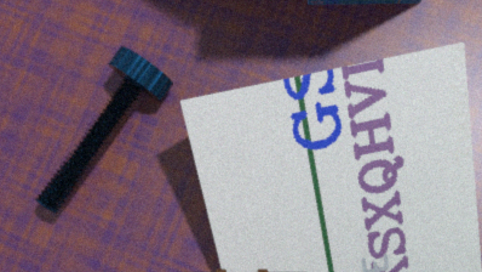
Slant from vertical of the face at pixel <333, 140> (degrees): 58
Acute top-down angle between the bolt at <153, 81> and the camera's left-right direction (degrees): 56
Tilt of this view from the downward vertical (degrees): 12
